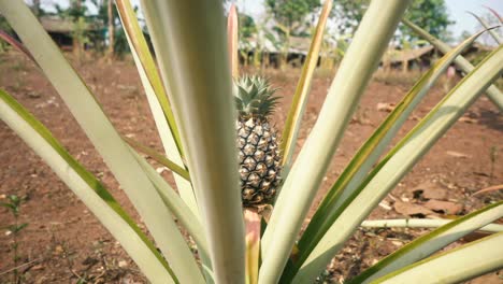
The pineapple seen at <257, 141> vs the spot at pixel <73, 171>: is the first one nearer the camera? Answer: no
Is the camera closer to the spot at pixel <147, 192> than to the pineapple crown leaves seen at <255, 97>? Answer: yes
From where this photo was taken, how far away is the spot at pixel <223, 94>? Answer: 25.1 cm
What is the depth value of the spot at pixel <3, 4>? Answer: 31.1 cm
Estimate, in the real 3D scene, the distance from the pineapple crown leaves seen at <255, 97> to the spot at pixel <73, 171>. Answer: 37.4 cm
